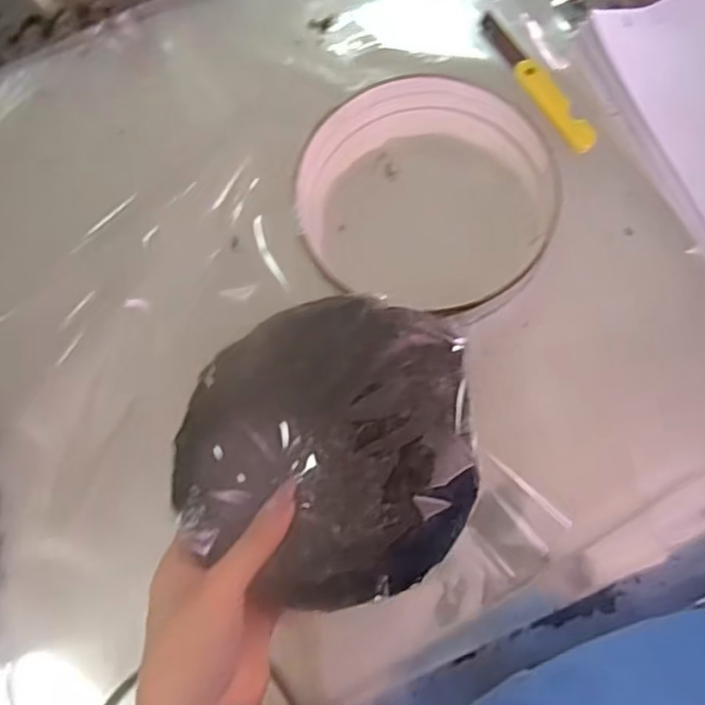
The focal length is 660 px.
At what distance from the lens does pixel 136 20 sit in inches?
22.54

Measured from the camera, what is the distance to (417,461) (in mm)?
391

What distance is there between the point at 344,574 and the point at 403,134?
30.8 cm

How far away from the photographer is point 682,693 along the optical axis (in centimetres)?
26.6

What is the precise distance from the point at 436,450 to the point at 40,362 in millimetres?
289

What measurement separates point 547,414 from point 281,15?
1.291 feet

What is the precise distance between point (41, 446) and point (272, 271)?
0.634 ft

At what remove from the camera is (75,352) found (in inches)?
19.53

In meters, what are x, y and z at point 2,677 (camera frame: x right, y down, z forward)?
(-0.210, 0.196, 0.464)

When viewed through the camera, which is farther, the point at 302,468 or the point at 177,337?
the point at 177,337

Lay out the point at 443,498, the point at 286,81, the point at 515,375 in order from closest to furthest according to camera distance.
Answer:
the point at 443,498
the point at 515,375
the point at 286,81

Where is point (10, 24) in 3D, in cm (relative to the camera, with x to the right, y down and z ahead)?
(-29.5, -28.8, 59.2)

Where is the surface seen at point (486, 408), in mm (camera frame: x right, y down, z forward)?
(95, 38, 460)

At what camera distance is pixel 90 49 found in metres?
0.566

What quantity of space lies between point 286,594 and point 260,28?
434mm

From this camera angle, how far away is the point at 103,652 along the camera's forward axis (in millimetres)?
465

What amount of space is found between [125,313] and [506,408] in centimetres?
28.0

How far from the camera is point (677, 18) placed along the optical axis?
0.481 metres

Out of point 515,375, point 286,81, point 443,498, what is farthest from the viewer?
point 286,81

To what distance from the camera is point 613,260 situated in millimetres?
463

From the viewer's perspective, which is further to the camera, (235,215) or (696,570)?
(235,215)

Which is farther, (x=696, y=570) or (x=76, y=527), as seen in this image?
(x=76, y=527)

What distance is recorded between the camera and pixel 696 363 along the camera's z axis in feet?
1.482
